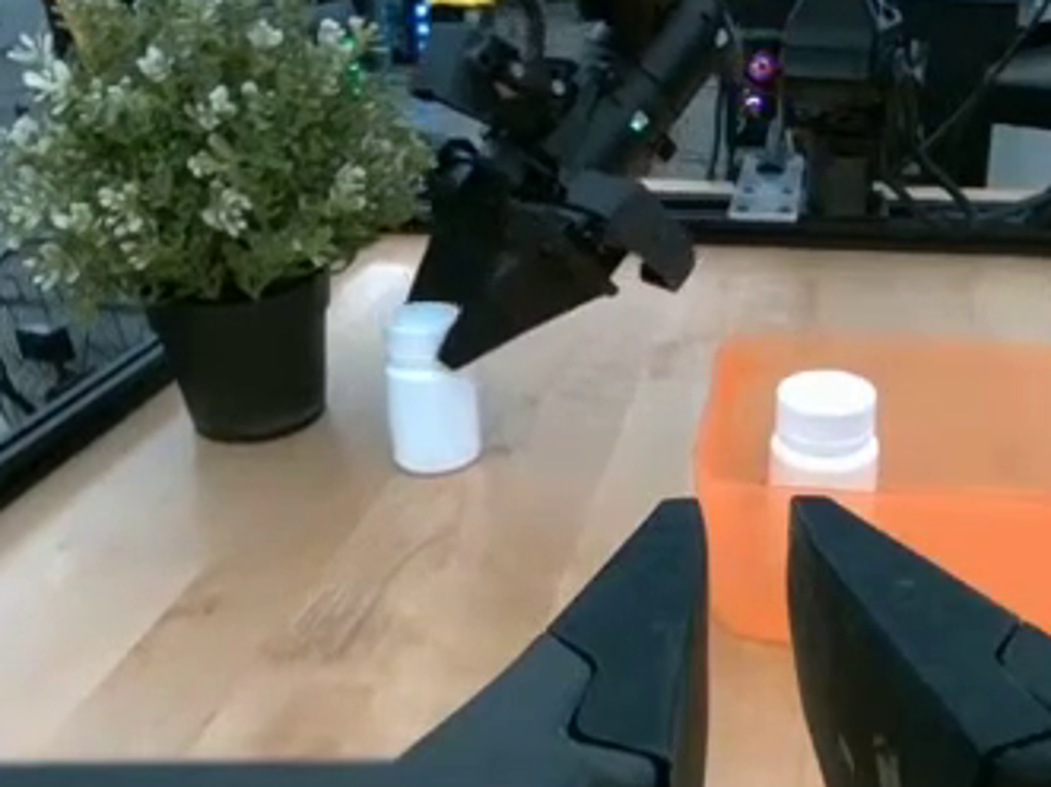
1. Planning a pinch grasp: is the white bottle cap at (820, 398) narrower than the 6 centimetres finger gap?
Yes
